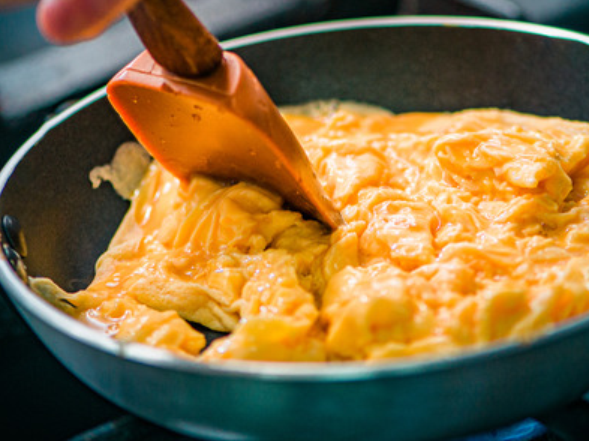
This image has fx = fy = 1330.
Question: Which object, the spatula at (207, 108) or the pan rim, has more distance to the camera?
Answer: The spatula

